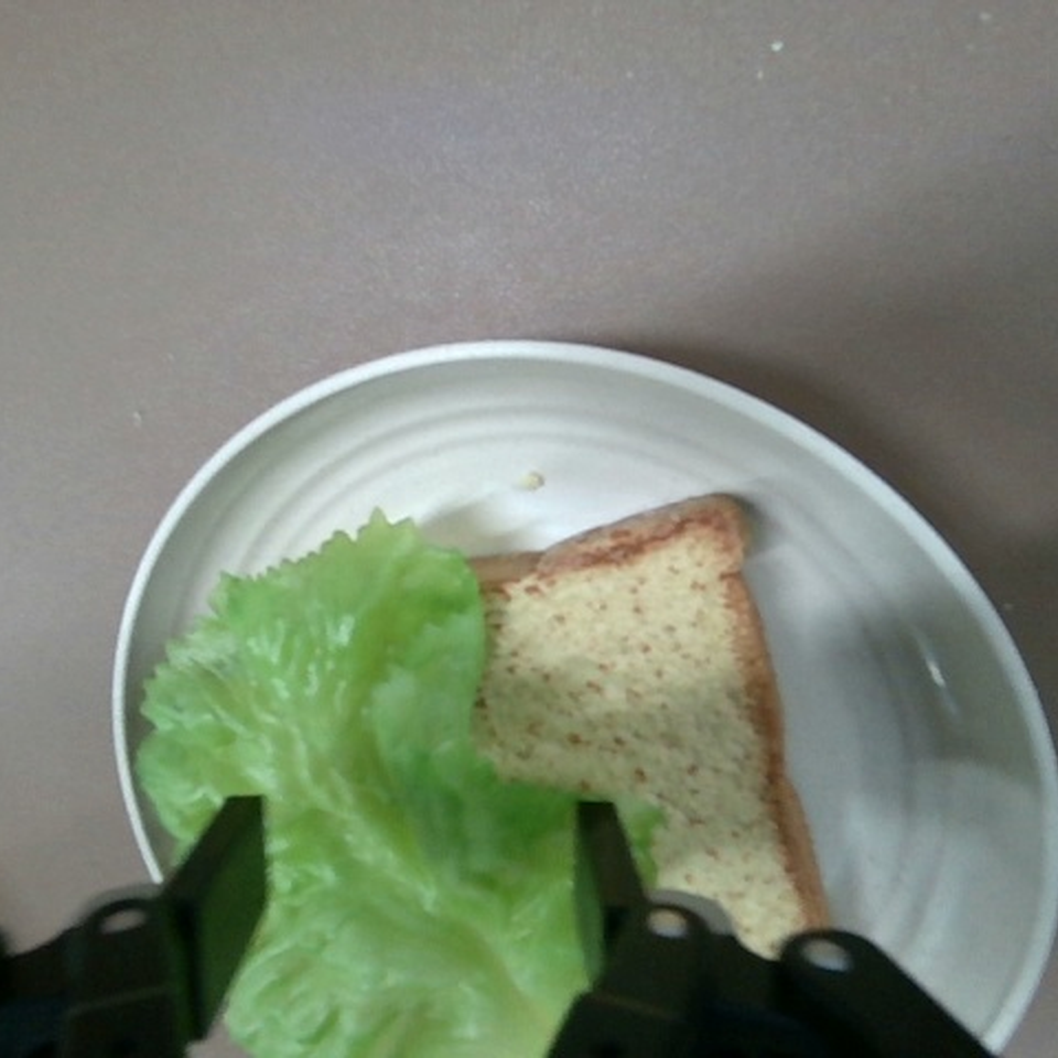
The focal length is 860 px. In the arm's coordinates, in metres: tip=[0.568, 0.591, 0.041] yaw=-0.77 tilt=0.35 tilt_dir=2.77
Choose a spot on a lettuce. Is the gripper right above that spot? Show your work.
Lettuce: at (369, 748)
Spot straight below the gripper: (425, 842)
Offset right in the image ≈ -0.013 m
Offset up in the image ≈ 0.015 m
Image right, in the arm's axes = (cos(yaw), sin(yaw)) = (cos(-0.77), sin(-0.77)) = (0.718, -0.696)
Image up, in the arm's axes = (-sin(yaw), cos(yaw)) = (0.696, 0.718)
Move = offset right × image right + offset up × image up = -0.013 × (0.718, -0.696) + 0.015 × (0.696, 0.718) = (0.001, 0.020) m
Target = tip + move = (0.568, 0.591) + (0.001, 0.020) = (0.569, 0.611) m
Length of the move = √(0.001² + 0.020²) = 0.02002 m
Lined up (within 0.02 m)? 0.02002 ≥ 0.02, so no
